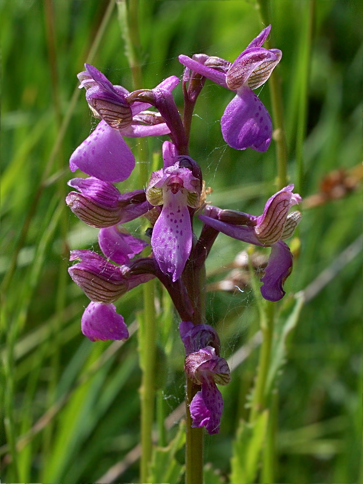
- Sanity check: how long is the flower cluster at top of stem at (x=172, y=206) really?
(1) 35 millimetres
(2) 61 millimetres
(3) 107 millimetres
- 2
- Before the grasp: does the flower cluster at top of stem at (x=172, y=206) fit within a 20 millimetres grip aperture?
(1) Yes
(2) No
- 2
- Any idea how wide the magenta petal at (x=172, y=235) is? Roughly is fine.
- 6 millimetres
